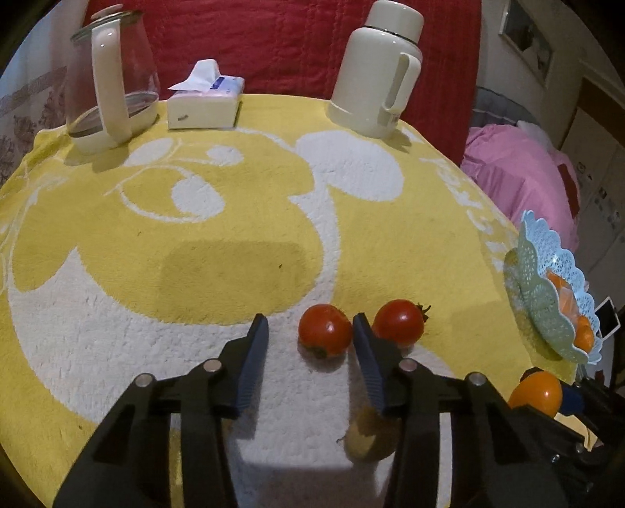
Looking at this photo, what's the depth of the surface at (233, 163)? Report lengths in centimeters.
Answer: Roughly 21 cm
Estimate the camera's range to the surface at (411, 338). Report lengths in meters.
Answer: Roughly 0.12 m
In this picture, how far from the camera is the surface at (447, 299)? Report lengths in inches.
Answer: Roughly 7 in
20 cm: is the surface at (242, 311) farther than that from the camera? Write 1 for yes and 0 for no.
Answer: 0
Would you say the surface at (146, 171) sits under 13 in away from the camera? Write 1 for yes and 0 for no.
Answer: 1
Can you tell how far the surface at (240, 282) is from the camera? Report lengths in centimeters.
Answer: Roughly 14 cm
